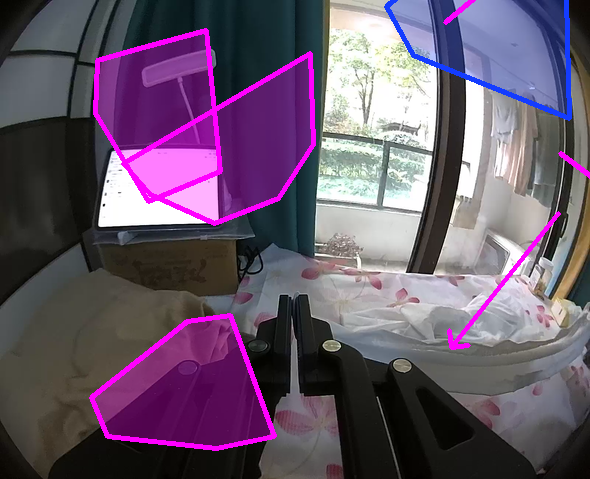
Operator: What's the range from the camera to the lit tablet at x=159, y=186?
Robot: ~346 mm.
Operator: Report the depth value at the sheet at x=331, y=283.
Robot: ~491 mm.
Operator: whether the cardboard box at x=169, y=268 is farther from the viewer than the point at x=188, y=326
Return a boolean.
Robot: True
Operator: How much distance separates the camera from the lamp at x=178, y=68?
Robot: ~304 mm.
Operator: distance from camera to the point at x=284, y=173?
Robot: ~427 mm.
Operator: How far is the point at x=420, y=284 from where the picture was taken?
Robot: ~492 mm.
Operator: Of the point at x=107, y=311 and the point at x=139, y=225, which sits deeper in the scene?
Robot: The point at x=139, y=225.
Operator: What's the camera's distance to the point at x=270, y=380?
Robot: ~66 mm.
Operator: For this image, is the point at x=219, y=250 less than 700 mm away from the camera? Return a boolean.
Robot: True
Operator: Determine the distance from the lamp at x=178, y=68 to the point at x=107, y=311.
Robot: ~431 mm.
